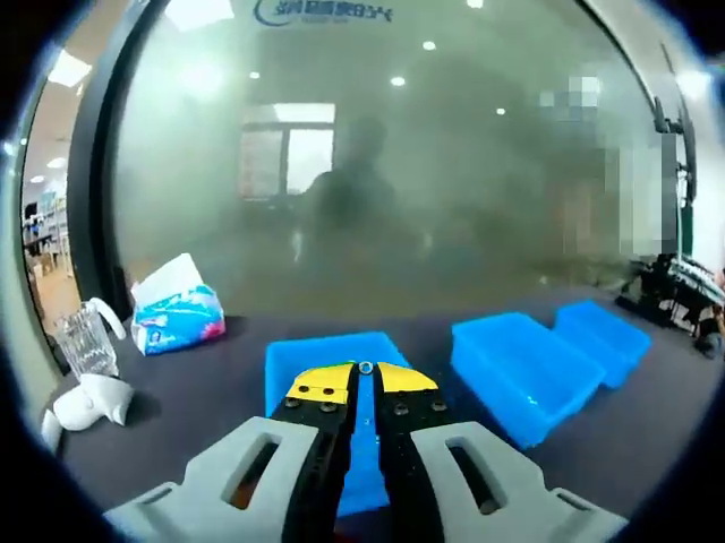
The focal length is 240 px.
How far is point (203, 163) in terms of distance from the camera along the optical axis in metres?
0.270

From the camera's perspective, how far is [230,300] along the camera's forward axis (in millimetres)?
337

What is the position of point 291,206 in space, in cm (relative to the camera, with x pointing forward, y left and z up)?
(31.8, 11.0, 7.8)

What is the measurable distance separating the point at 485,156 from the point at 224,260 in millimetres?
456

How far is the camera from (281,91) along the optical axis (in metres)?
0.263

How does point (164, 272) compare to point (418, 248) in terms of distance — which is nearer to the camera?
point (164, 272)

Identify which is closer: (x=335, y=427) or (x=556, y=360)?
(x=335, y=427)

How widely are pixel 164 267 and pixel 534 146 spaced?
656 millimetres

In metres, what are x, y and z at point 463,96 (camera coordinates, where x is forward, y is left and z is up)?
(0.313, -0.157, 0.279)

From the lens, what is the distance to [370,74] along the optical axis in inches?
10.97

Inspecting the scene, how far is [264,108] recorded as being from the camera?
0.267 meters

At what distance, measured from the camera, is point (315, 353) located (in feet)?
0.694

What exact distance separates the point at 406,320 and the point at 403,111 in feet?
1.057

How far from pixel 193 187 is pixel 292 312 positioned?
0.836ft

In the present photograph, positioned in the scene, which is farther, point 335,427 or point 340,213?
point 340,213

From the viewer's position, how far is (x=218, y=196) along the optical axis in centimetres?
29.0

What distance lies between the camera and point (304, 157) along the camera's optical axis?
0.988 ft

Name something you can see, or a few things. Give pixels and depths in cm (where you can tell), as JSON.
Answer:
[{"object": "frosted glass wall", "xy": [454, 170]}, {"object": "clear glass", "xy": [85, 339]}, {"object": "dark desk", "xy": [193, 430]}, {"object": "tissue pack", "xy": [176, 311], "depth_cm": 21.9}]
